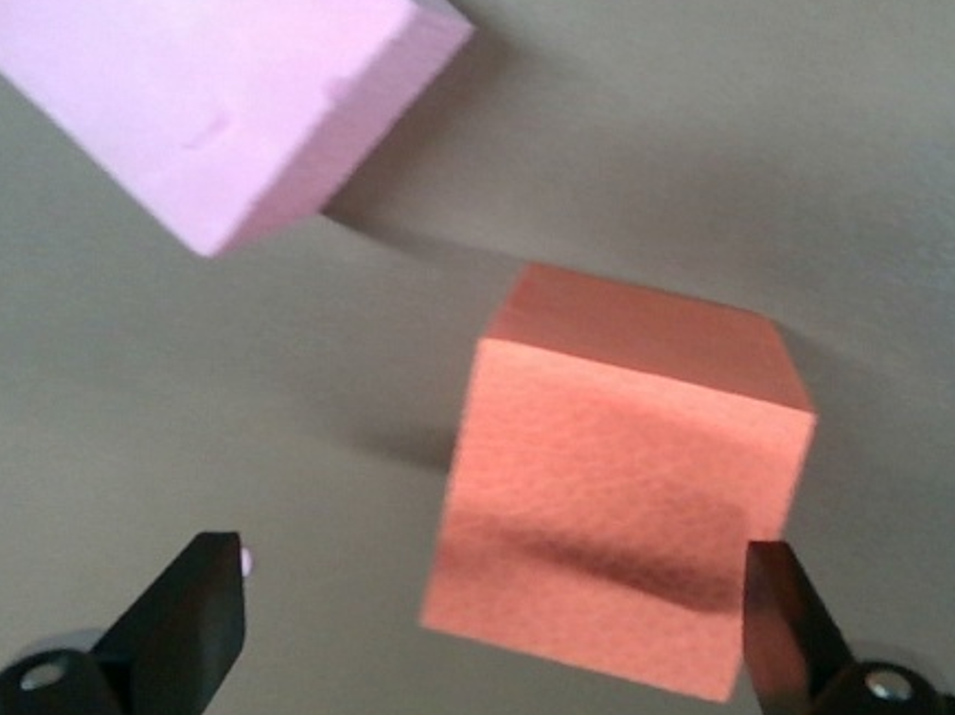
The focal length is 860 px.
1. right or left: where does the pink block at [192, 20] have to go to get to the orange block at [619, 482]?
right
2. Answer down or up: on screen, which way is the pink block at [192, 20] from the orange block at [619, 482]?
up
